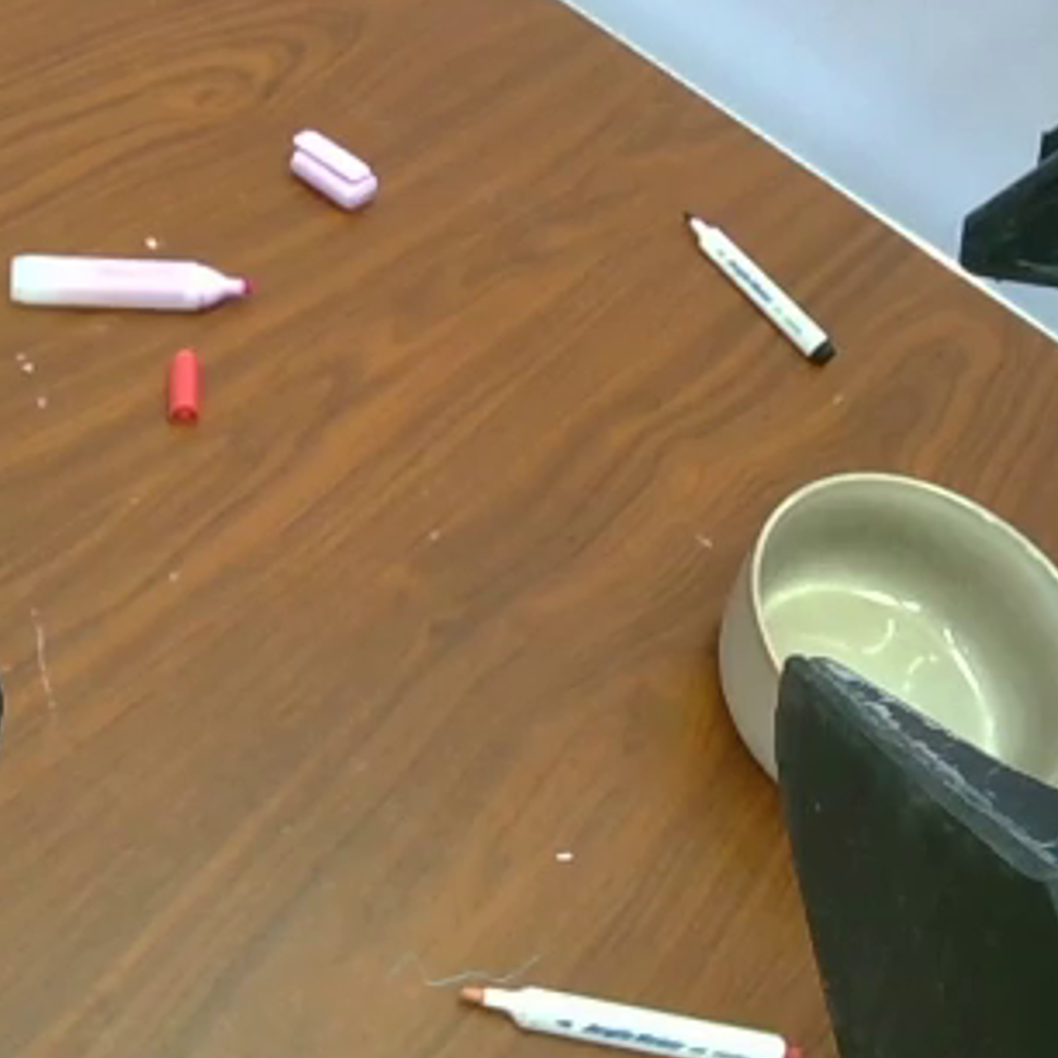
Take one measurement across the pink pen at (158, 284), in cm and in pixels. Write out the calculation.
Real size ≈ 10.1 cm
Edge pixels: (11, 280), (249, 287)
Size in the image = √((249 − 11)² + (287 − 280)²) = 238 px
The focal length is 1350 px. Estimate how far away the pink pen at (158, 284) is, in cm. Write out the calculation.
Distance = focal length × real size / size in the image = 1350 × 10.1 / 238 = 57.3 cm
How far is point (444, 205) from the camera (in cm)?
68.2
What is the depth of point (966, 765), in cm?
10.8
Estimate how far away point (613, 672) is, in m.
0.53
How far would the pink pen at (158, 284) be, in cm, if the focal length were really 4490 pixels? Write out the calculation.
Distance = focal length × real size / size in the image = 4490 × 10.1 / 238 = 190.5 cm
